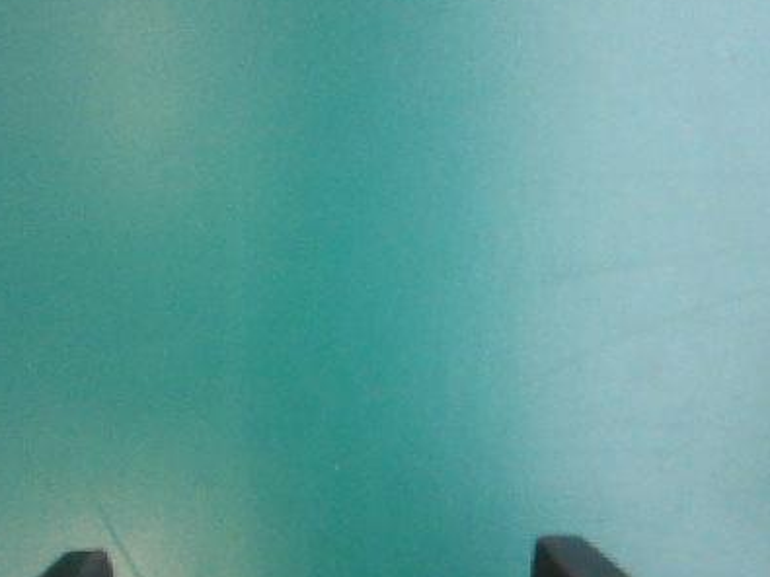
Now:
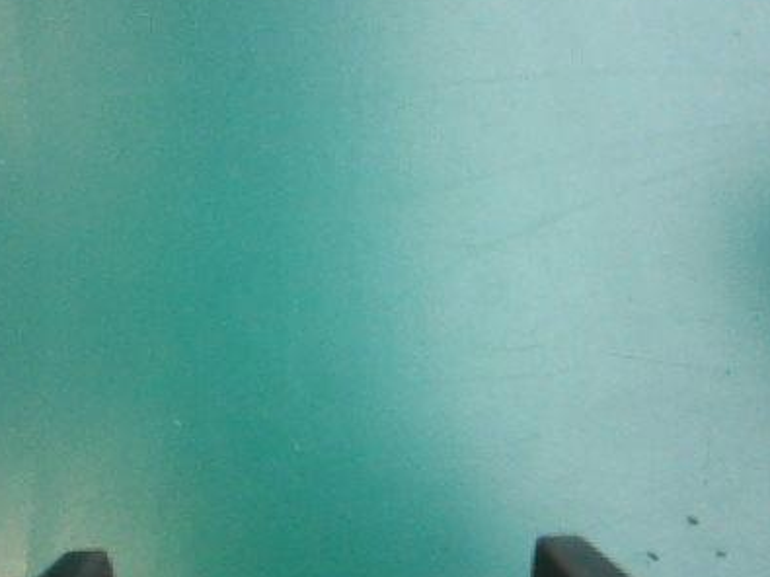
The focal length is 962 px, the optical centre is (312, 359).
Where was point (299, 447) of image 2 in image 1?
[447, 493]
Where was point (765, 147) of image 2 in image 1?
out of view
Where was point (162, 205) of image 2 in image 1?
[340, 264]
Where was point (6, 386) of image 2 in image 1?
[190, 413]
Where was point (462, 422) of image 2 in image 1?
[602, 485]
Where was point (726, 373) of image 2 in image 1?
out of view
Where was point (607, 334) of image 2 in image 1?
[747, 417]
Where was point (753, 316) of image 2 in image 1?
out of view
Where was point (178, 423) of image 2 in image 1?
[339, 460]
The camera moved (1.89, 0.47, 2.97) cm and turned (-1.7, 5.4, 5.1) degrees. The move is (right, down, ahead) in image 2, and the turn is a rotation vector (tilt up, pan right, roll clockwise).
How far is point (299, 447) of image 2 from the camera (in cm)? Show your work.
Match in image 1: (447, 493)
Lens distortion: small
Corrected for the turn = (447, 493) rotated by (1.7, -5.4, -5.1) degrees = (365, 455)
Disparity in x = 365 - 299 = 66 px
Pixels from centre = 365 - 312 = 53 px
Depth = (focal length × move right - pixels from centre × move ahead) / disparity = (962 × 1.89 - 53 × 2.97) / 66 = (1818.18 - 157.41) / 66 = 1660.77 / 66 = 25.2 cm
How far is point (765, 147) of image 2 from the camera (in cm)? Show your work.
Match in image 1: out of view, so can't triangulate
Depth by eye ≈ 24.8 cm
